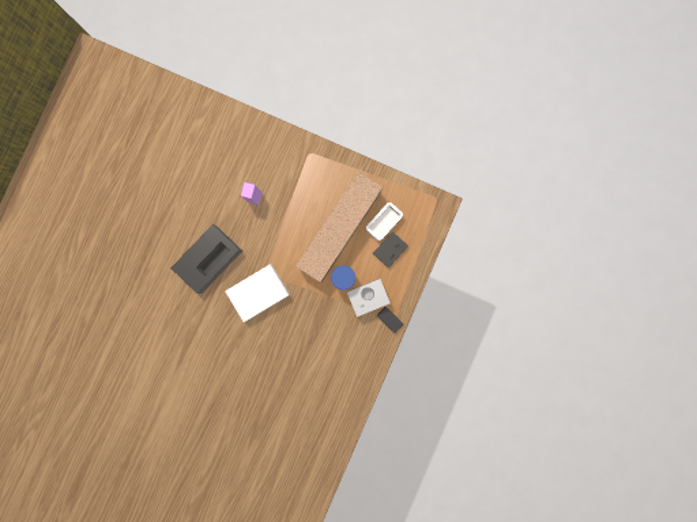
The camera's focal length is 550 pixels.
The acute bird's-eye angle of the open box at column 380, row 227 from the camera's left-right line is 48°.
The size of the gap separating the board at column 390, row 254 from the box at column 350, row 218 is 2.2 in.
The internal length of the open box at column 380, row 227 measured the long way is 2.5 in.
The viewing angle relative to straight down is 2°.
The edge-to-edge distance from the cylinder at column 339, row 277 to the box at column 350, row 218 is 0.3 in.
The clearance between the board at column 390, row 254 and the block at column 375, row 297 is 1.2 in.
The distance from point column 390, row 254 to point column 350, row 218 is 5.0 in.
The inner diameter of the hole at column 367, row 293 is 1.1 in.
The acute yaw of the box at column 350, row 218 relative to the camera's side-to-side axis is 57°.
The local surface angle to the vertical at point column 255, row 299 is 90°.
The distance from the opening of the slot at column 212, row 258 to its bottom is 1.2 in.
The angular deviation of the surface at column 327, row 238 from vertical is 90°.
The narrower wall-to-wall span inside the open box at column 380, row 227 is 1.2 in.
